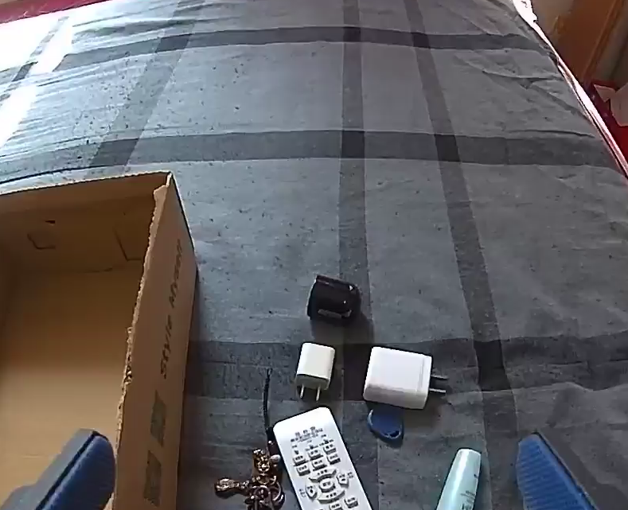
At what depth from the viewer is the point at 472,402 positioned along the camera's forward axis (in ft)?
1.219

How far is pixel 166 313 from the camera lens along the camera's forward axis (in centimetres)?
35.7

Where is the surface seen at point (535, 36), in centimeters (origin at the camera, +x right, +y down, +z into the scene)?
(40.3, -41.1, 77.7)

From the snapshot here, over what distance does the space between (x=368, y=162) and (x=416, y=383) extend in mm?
287

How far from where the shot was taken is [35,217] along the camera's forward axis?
16.43 inches

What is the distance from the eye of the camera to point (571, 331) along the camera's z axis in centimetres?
40.7

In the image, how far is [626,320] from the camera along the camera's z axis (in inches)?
15.99

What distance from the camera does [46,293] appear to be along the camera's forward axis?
458 millimetres

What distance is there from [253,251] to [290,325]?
93 mm

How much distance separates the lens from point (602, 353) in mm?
389

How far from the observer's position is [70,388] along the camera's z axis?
0.390 meters

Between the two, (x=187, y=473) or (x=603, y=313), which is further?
(x=603, y=313)

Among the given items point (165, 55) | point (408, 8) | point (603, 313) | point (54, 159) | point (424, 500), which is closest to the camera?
point (424, 500)

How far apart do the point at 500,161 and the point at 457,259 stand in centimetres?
17.8

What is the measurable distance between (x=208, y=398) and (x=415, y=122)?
0.432m

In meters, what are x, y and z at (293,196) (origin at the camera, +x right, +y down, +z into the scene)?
(-0.022, -0.064, 0.532)

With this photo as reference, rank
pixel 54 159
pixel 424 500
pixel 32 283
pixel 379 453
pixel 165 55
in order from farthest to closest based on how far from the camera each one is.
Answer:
pixel 165 55 > pixel 54 159 > pixel 32 283 > pixel 379 453 > pixel 424 500

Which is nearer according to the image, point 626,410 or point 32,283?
point 626,410

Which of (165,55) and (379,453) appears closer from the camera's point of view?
(379,453)

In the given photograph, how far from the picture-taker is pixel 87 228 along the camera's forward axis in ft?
1.420

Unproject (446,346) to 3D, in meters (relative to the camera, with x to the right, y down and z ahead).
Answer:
(0.114, 0.078, 0.407)

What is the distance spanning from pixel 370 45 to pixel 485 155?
0.302 meters

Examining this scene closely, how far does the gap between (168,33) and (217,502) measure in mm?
772
